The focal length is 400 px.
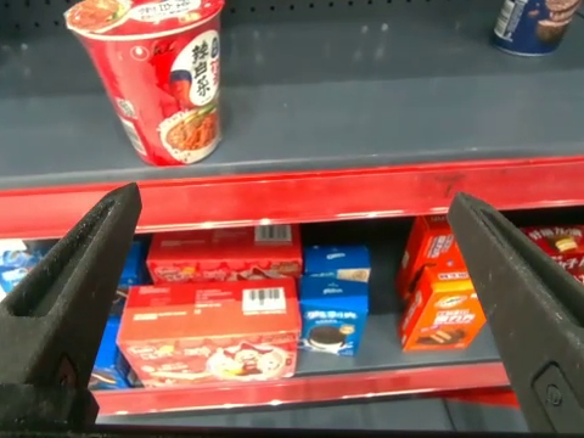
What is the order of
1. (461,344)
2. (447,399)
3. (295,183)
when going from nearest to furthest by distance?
(295,183), (461,344), (447,399)

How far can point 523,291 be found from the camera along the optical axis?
0.315 ft

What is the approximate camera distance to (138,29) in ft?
0.769

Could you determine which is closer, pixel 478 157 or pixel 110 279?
pixel 110 279

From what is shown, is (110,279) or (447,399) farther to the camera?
(447,399)

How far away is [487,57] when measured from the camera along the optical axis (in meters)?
0.412

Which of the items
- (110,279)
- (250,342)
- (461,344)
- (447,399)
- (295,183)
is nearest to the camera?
(110,279)

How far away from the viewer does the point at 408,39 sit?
17.14 inches

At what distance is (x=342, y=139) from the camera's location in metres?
0.318

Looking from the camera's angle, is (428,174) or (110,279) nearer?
(110,279)

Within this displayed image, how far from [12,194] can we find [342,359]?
1.584ft

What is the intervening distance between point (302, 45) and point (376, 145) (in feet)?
0.579

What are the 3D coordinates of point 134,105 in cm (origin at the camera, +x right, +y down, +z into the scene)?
(-10.4, -7.5, 25.8)

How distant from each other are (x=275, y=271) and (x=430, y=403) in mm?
569

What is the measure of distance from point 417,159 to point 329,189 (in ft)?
0.229

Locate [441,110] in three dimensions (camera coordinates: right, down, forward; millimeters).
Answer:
(125, -91, 348)

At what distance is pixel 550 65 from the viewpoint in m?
0.401

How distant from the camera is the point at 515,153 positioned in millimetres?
312

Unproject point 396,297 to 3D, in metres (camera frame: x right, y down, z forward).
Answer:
(0.171, 0.131, 0.677)

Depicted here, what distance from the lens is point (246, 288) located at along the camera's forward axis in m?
0.515

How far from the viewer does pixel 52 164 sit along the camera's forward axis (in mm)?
298

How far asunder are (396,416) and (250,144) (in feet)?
2.579

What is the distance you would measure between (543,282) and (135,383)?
580 mm
